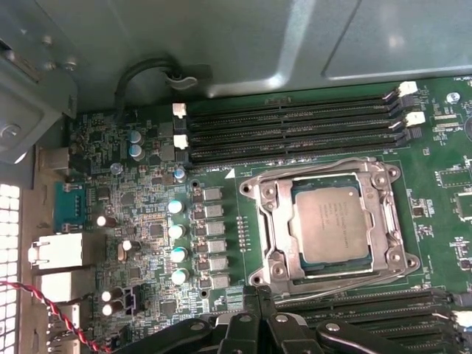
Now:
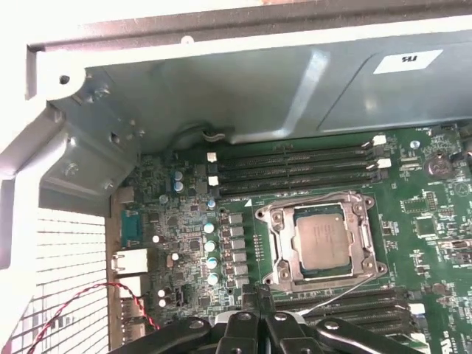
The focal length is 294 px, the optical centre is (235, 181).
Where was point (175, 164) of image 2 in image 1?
[134, 123]
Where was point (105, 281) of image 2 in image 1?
[14, 279]
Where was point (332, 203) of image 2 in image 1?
[344, 174]
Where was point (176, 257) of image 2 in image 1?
[128, 246]
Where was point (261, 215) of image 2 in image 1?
[247, 190]
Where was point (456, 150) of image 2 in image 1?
out of view
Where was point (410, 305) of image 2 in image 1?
[456, 314]
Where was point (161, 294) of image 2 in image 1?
[106, 298]
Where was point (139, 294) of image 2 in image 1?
[66, 298]
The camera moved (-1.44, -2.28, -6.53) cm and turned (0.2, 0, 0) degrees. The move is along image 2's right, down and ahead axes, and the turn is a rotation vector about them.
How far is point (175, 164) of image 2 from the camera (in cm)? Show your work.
Match in image 1: (134, 123)
Lens distortion: small
With the camera's turn undone = (134, 123) rotated by (-0.2, 0, 0) degrees = (134, 124)
Disparity in x = 134 − 175 = -41 px
Pixels from centre = 134 − 235 = -101 px
Depth = (focal length × move right − pixels from centre × move ahead) ÷ disparity = (294 × (-1.44) − (-101) × (-6.53)) ÷ (-41) = (-423.36 − 659.53) ÷ (-41) = -1082.89 ÷ (-41) = 26.4 cm
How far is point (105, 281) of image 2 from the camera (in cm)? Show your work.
Match in image 1: (14, 279)
Lens distortion: small
With the camera's turn undone = (14, 279) rotated by (-0.2, 0, 0) degrees = (14, 280)
Disparity in x = 14 − 105 = -91 px
Pixels from centre = 14 − 235 = -221 px
Depth = (focal length × move right − pixels from centre × move ahead) ÷ disparity = (294 × (-1.44) − (-221) × (-6.53)) ÷ (-91) = (-423.36 − 1443.13) ÷ (-91) = -1866.49 ÷ (-91) = 20.5 cm
